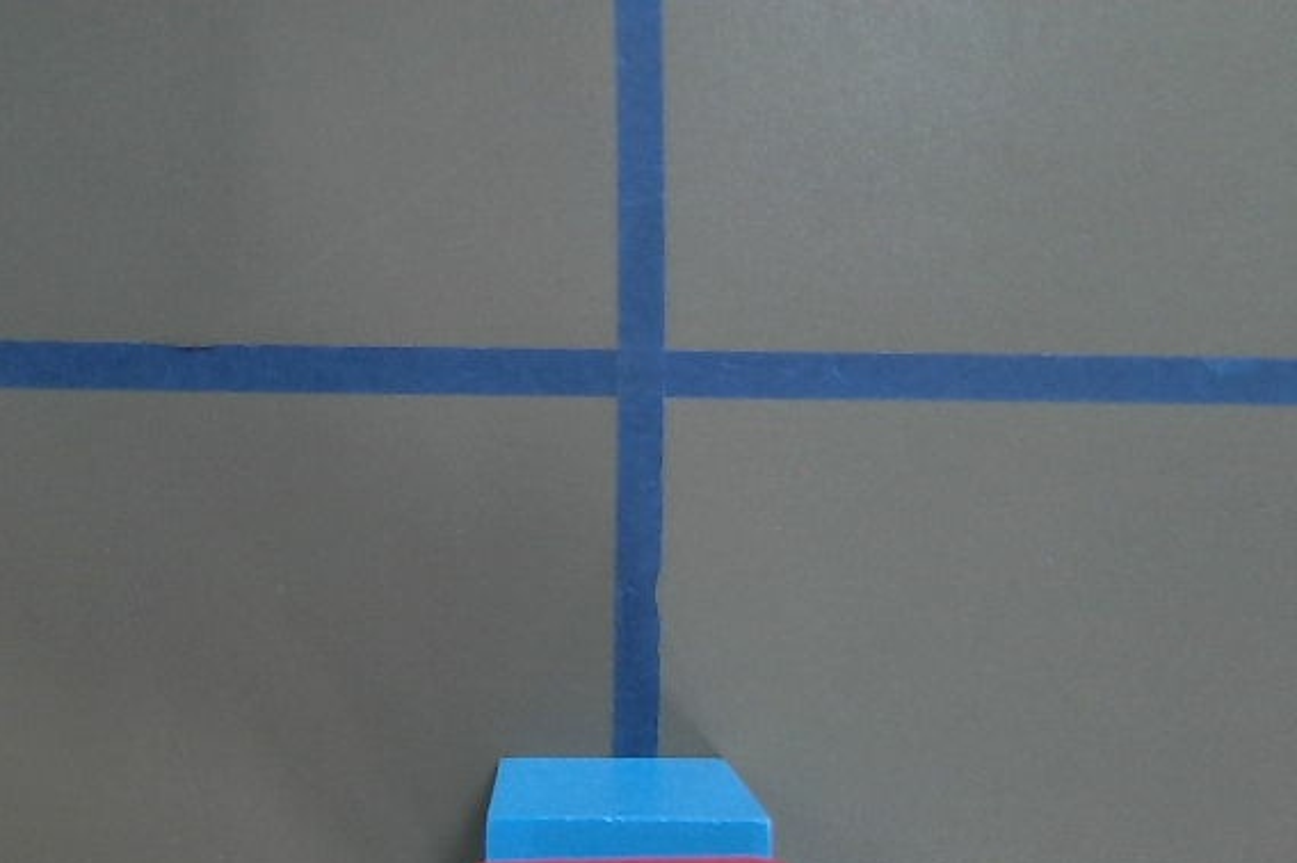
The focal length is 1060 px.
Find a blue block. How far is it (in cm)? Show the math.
Pixel: (558, 809)
Endpoints: (489, 809), (763, 809)
Span in pixels = 763 - 489 = 274 px
Actual span ≈ 4.8 cm
Depth = focal length · actual span / span in pixels = 1060 · 4.8 / 274 = 18.6 cm
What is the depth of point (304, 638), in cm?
22.6
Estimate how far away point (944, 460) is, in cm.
22.7
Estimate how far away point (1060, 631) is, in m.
0.228
